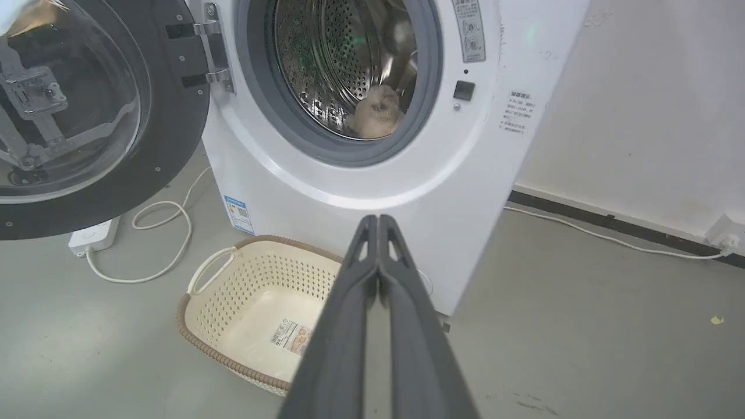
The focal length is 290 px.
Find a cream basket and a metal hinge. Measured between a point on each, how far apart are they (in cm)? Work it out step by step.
Cream basket: at (247, 319), depth ~ 61.0 cm
Metal hinge: at (208, 29), depth ~ 44.5 cm
Difference in the image plane ~ 52.6 cm
Depth difference = 61.0 - 44.5 = 16.5 cm
Straight-line distance = sqrt(difference in the image plane**2 + depth difference**2) = sqrt(52.6**2 + 16.5**2) = 55.1 cm
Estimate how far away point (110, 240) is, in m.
0.753
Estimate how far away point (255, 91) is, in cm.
50.2
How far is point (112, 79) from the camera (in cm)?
36.1
